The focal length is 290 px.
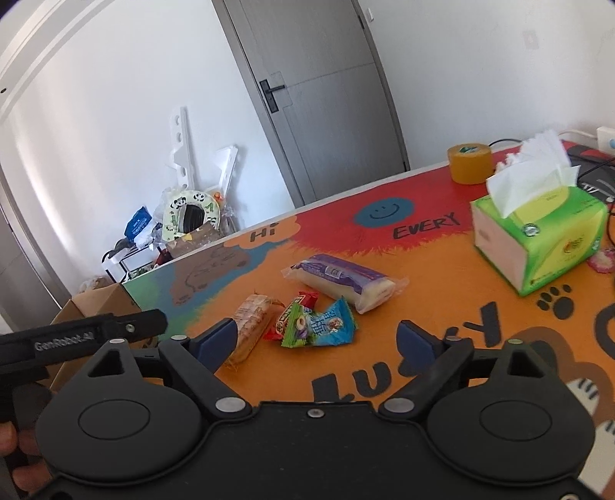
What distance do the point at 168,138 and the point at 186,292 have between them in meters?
1.697

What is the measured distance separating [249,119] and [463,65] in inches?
52.79

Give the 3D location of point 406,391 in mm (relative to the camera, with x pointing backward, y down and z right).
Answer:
(-63, 34, 22)

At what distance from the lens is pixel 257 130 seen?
1732mm

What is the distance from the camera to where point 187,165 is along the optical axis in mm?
1680

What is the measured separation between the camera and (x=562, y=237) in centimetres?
17.8

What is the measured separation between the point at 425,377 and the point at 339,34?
199.6 centimetres

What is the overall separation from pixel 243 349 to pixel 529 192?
1.033ft

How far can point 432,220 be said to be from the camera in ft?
1.211

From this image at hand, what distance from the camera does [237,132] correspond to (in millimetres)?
1721

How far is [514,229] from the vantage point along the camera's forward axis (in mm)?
202

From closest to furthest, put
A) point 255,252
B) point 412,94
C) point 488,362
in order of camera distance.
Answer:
point 488,362 < point 255,252 < point 412,94

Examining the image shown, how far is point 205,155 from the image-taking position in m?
1.767

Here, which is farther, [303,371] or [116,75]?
[116,75]

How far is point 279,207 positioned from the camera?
79.24 inches

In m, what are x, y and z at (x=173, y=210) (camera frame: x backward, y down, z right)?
(-1.572, -0.262, -0.858)

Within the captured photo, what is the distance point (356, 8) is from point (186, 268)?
6.199 ft

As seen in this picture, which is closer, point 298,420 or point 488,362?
point 298,420

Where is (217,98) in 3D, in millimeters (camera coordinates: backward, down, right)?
(-1590, -1007, -635)

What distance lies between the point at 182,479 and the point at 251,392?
225mm

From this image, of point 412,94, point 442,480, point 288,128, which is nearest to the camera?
point 442,480

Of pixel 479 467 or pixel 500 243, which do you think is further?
pixel 500 243

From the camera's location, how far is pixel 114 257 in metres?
1.844
